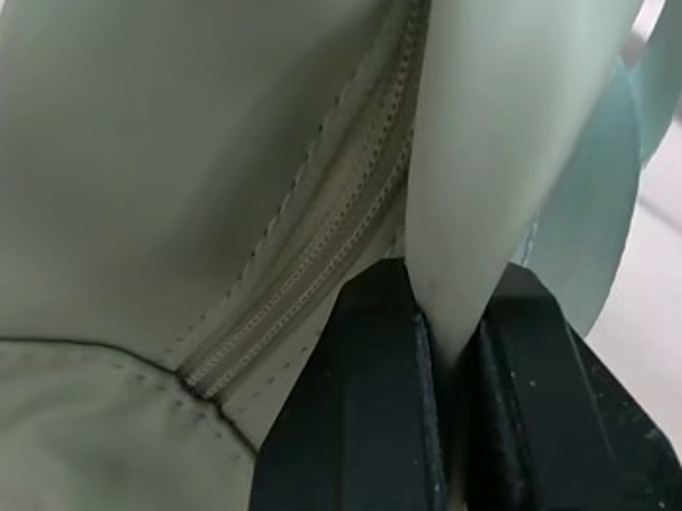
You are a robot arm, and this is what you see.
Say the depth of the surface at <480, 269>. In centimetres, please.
7.2 cm
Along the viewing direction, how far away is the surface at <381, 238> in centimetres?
9.7 cm
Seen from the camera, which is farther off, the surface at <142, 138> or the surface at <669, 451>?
The surface at <142, 138>
